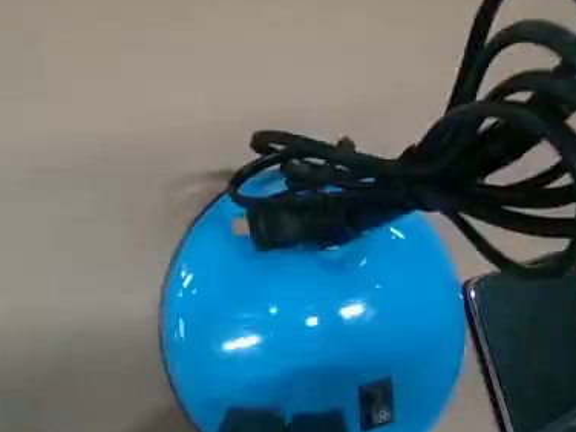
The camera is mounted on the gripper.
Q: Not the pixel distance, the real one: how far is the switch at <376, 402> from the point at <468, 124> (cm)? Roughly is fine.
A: About 13 cm.
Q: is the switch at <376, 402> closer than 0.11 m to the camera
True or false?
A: False.
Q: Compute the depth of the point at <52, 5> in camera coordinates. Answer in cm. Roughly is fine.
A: About 25 cm.
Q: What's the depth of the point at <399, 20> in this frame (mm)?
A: About 311 mm.
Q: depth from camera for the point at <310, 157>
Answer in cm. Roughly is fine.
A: About 21 cm.
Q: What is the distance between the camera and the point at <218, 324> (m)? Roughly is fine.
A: About 0.24 m.
